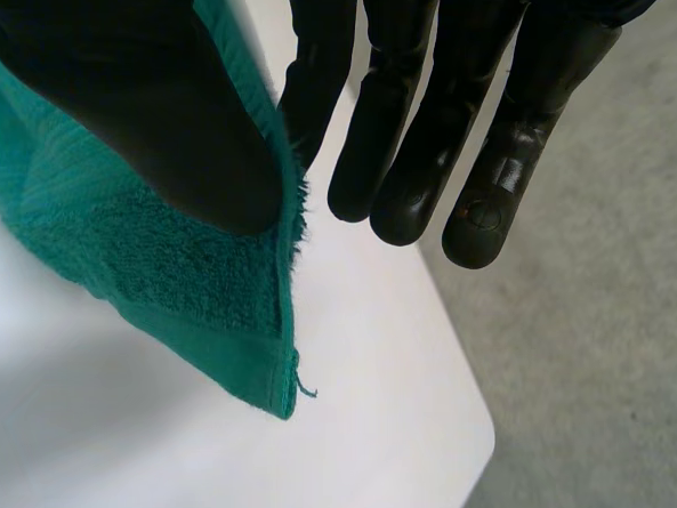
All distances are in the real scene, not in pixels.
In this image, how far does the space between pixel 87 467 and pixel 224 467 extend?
11.2cm

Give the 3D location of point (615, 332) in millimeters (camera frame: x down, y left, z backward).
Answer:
(113, -399, -647)

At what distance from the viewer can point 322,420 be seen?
48.1 cm

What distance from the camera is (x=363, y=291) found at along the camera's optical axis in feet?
2.07

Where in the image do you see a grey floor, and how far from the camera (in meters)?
(611,361), 0.656 meters

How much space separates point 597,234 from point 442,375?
30.6 centimetres

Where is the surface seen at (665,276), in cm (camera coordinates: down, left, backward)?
(3.1, -43.7, -60.2)

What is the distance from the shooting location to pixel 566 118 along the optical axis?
2.087ft

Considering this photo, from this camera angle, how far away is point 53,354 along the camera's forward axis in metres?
0.31

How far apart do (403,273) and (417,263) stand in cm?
5.6

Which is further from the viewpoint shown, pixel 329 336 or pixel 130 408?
pixel 329 336

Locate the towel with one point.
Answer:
(166,280)

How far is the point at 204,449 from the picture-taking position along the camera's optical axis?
372mm

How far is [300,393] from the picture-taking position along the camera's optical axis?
0.47 metres

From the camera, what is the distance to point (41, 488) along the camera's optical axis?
0.28 m

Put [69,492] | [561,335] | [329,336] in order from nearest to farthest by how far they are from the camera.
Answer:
[69,492] < [329,336] < [561,335]

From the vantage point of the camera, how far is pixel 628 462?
66.5 cm

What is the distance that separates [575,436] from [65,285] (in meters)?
0.73

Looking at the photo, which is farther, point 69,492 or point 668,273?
point 668,273
